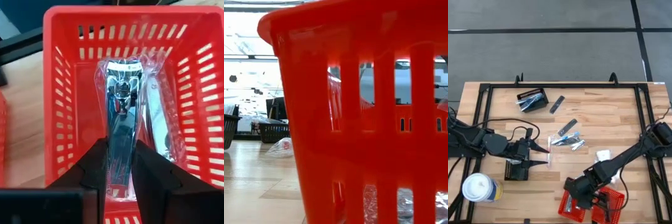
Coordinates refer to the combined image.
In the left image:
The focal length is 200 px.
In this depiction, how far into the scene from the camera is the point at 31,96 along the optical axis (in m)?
0.165

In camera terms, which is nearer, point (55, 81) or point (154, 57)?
point (55, 81)

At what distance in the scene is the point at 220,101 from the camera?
0.132m

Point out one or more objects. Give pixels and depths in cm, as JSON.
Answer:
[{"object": "red basket", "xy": [193, 112], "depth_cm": 15.6}]

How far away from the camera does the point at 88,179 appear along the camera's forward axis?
6.3 centimetres

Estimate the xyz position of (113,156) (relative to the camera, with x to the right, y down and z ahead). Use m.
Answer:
(0.001, 0.021, 0.095)

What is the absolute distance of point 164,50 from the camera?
0.162 meters

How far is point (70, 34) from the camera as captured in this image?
0.134 m

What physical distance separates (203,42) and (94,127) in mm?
100

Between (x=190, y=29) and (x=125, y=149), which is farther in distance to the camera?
(x=190, y=29)

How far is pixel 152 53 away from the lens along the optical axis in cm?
16.5

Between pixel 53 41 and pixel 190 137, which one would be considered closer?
pixel 53 41

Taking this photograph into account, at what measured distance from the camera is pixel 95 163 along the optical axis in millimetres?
75

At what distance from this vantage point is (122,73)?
3.64 inches

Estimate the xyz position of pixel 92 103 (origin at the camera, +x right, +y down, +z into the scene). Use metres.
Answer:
(-0.017, -0.007, 0.167)

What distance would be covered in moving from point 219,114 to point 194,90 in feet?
0.094

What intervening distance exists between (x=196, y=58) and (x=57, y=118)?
108 mm

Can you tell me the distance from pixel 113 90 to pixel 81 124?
0.257 ft
